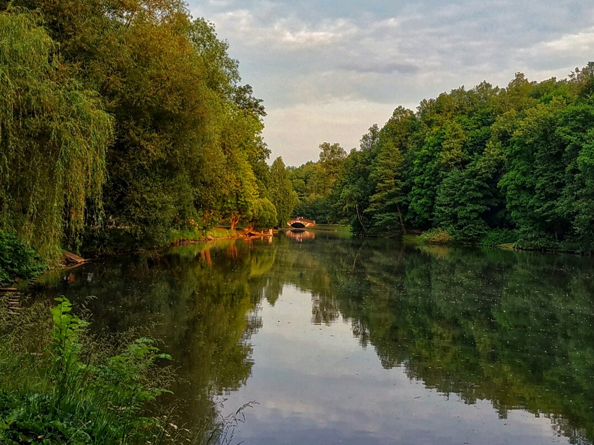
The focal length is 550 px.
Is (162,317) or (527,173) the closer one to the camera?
(162,317)

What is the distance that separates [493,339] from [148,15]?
2128 cm

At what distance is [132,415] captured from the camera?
236 inches

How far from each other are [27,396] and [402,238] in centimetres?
6429

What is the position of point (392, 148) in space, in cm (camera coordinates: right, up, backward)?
(1224, 951, -6992)

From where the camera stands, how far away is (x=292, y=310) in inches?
618

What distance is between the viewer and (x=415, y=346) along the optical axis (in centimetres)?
1178

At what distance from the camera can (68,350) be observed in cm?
529

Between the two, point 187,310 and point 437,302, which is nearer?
point 187,310

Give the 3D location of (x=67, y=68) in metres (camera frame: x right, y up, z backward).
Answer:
(-7.53, 5.06, -17.86)

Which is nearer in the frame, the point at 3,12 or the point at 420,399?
the point at 420,399

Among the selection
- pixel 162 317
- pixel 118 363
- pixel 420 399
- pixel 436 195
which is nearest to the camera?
pixel 118 363

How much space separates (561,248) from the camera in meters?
44.4

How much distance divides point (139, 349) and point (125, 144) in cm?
1911

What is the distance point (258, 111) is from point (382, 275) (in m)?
34.6

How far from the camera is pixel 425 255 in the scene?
38.3 m

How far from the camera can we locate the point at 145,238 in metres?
27.4

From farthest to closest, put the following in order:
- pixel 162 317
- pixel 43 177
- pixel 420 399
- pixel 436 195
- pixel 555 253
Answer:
pixel 436 195, pixel 555 253, pixel 162 317, pixel 43 177, pixel 420 399

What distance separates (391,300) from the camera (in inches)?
693

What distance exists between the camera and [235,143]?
39.2m

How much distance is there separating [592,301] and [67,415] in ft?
60.2

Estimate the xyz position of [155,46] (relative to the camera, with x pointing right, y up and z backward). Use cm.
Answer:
(-603, 749, -2326)

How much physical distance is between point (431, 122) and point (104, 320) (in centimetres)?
6284
